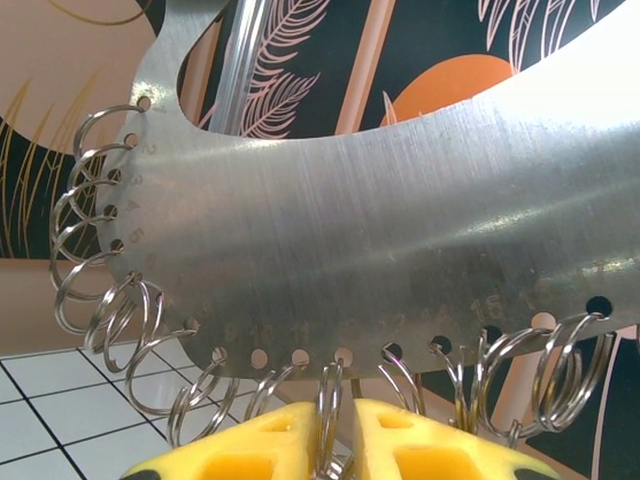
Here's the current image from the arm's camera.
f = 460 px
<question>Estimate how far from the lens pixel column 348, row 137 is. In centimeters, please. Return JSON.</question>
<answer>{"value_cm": 9}</answer>
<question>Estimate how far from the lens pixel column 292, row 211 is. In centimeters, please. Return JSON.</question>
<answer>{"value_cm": 10}</answer>
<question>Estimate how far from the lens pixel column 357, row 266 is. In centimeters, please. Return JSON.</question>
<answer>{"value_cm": 9}</answer>
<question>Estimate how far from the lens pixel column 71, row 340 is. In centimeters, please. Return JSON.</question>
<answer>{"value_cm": 68}</answer>
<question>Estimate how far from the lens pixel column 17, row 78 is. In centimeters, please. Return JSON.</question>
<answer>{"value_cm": 60}</answer>
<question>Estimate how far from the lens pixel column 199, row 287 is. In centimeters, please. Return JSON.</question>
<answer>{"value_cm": 10}</answer>
